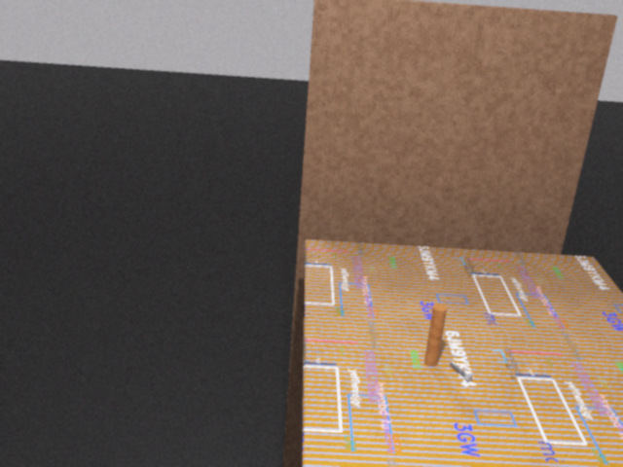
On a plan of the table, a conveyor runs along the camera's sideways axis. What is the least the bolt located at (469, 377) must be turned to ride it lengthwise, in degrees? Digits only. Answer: 61
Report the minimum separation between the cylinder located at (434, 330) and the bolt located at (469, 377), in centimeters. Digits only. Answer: 1.4
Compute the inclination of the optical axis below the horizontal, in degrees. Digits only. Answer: 25
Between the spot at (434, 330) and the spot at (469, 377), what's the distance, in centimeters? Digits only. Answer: 7.2
